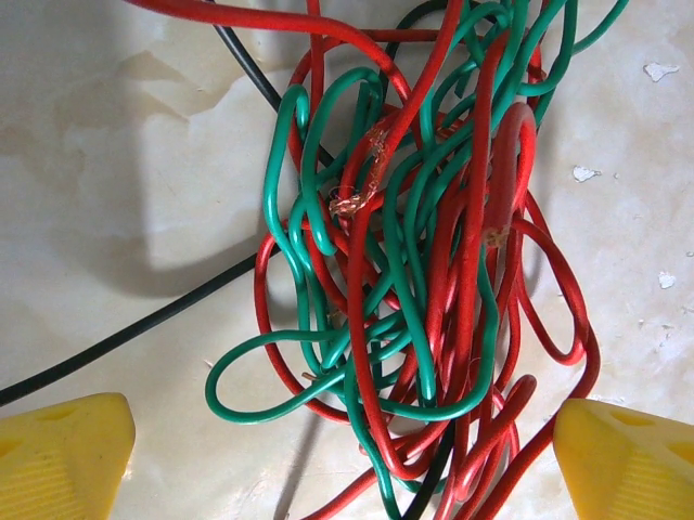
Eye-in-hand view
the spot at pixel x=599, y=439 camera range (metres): 0.08
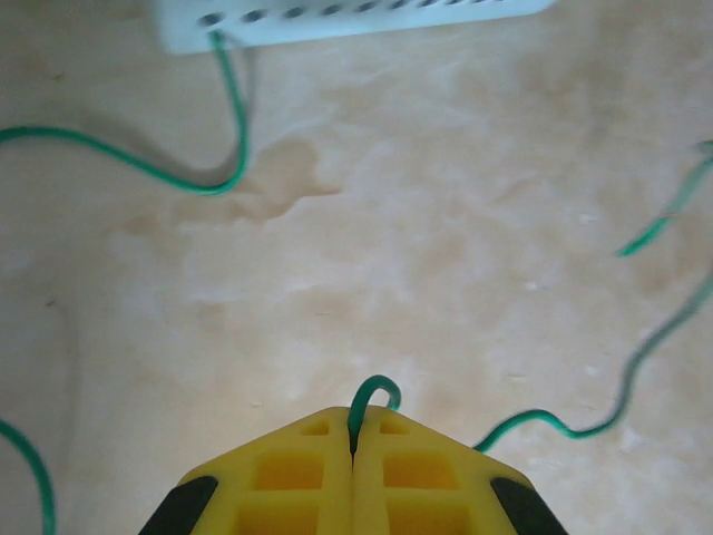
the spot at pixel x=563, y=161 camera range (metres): 0.23
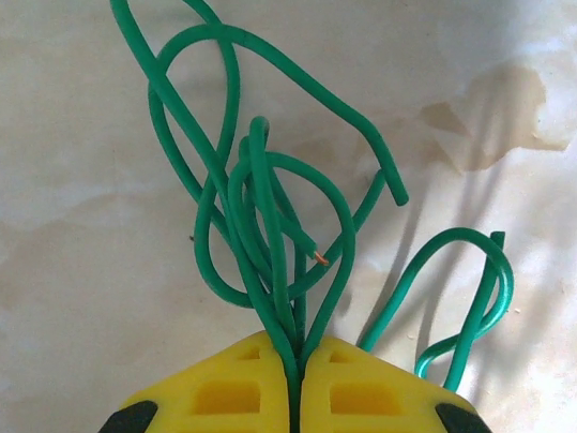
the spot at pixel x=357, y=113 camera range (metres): 0.11
